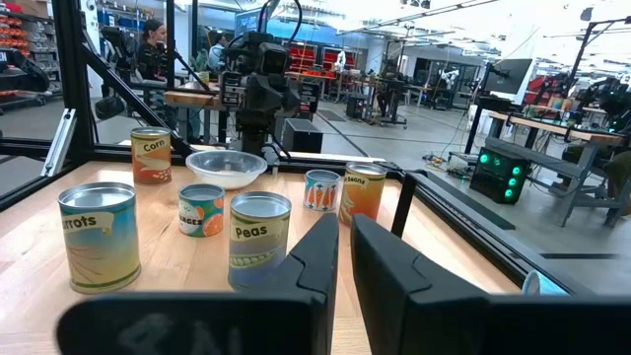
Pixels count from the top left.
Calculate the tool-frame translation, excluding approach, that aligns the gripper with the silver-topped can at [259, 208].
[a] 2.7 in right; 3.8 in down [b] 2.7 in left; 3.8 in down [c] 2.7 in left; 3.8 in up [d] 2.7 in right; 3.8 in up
b
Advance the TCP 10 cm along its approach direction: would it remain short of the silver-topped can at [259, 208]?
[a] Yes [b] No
a
